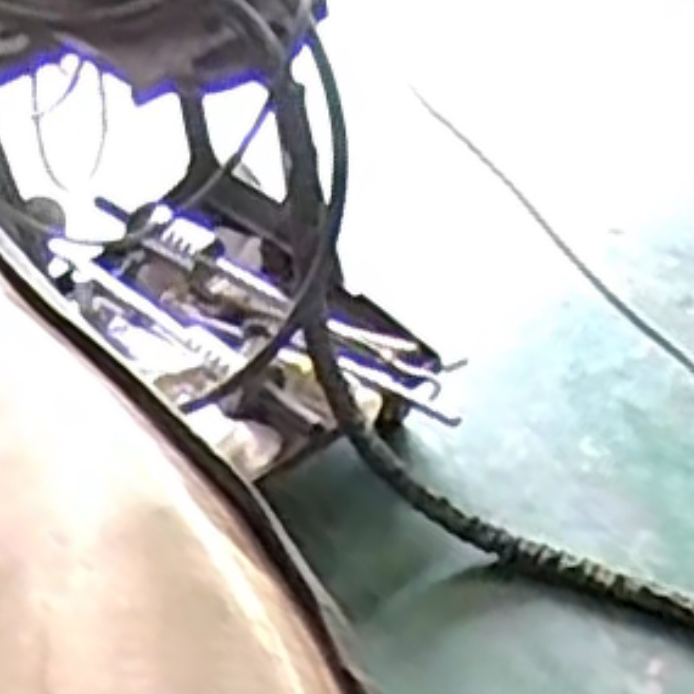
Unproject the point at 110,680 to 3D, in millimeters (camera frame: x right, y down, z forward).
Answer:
(-21, 30, 132)

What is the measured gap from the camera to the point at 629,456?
6.255 ft

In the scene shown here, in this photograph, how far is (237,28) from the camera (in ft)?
4.682

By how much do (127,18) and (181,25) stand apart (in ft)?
0.164

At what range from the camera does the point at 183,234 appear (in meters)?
1.987

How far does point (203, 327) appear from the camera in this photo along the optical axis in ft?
6.312

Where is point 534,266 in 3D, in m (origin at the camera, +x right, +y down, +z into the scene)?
(0.271, -0.116, 2.149)

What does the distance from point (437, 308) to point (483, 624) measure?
0.467 metres

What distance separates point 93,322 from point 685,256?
2.858ft

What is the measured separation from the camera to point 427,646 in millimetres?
1700

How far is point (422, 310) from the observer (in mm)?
1977

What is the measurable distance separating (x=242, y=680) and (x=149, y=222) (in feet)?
6.105

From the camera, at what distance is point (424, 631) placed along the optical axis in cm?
171.3

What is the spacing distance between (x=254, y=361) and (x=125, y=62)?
0.496 metres

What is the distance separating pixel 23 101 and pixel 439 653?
87.1 cm

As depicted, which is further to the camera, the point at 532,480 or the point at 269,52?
the point at 532,480

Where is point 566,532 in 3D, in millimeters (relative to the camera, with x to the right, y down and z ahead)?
(278, 234, 1872)

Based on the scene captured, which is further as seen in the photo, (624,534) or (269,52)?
(624,534)

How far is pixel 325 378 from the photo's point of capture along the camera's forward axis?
1693 millimetres

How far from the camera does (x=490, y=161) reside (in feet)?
7.721
